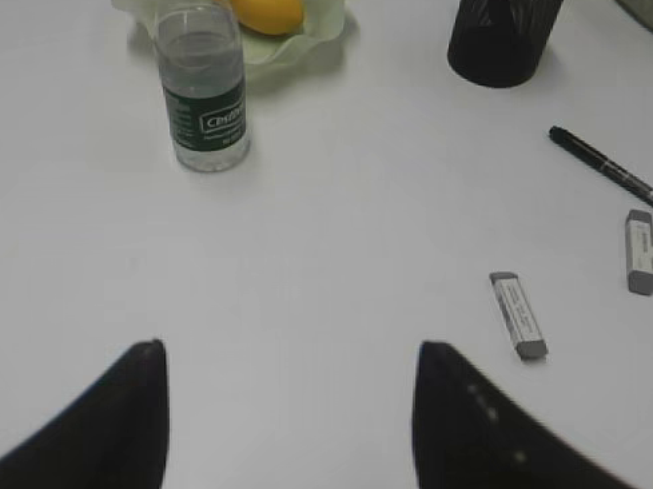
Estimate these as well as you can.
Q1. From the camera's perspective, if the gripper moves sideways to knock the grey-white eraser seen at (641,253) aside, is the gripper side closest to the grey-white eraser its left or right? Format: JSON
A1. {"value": "right"}

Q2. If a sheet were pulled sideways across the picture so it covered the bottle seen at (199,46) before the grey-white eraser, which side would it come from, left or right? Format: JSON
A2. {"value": "left"}

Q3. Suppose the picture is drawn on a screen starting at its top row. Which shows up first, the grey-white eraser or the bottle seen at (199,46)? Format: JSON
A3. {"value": "the bottle"}

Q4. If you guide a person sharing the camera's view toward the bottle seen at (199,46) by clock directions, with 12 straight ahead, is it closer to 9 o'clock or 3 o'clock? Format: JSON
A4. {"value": "9 o'clock"}

